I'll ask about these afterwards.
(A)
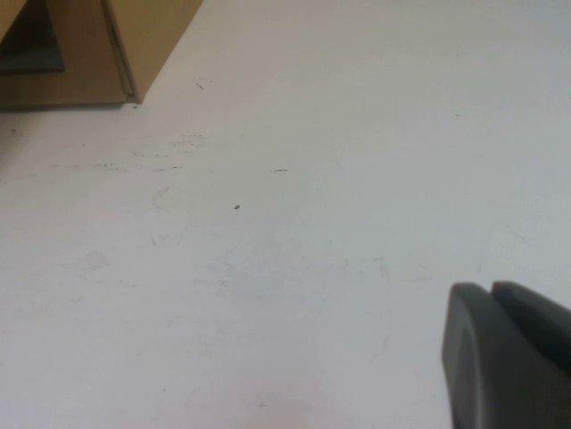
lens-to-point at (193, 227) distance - 29.0 centimetres
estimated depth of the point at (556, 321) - 9.5 centimetres
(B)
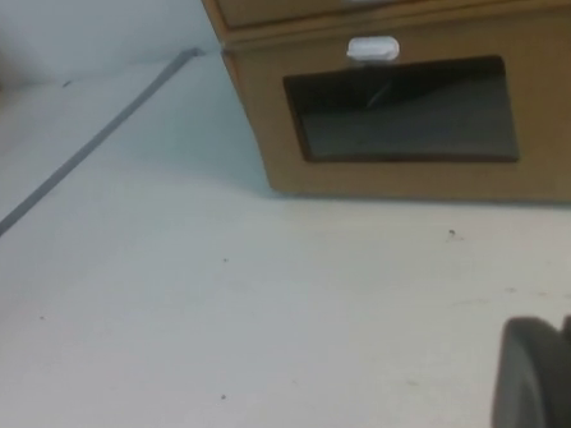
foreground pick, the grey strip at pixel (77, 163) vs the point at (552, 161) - the point at (552, 161)
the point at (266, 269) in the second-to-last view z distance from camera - 26.4 centimetres
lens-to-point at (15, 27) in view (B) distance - 132.8 centimetres
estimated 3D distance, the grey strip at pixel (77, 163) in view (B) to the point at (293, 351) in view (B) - 55.1 centimetres
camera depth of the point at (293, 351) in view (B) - 49.0 centimetres
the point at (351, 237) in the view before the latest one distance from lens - 27.7 centimetres
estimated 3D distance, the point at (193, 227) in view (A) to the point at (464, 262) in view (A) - 13.9 centimetres
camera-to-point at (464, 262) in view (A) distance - 25.9 centimetres
